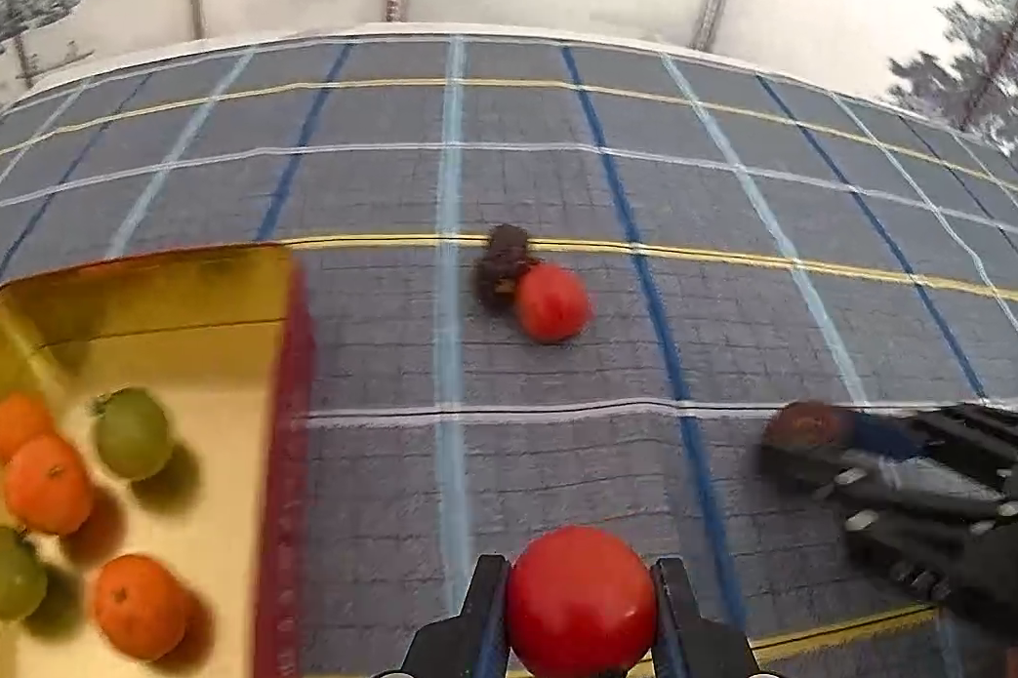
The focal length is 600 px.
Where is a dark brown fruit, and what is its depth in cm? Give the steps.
Pixel: (506, 260)
Opposite edges: (481, 301), (524, 229)
Span in the image = sqrt((524 - 481)^2 + (301 - 229)^2) = 84 px
Actual span: about 3.8 cm
Depth = focal length * actual span / span in the image = 600 * 3.8 / 84 = 27.1 cm
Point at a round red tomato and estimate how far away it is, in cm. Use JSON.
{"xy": [582, 595], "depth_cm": 9.9}
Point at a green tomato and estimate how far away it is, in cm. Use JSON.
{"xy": [132, 437], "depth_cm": 18.0}
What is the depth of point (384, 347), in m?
0.26
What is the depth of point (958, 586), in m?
0.15
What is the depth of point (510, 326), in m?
0.28
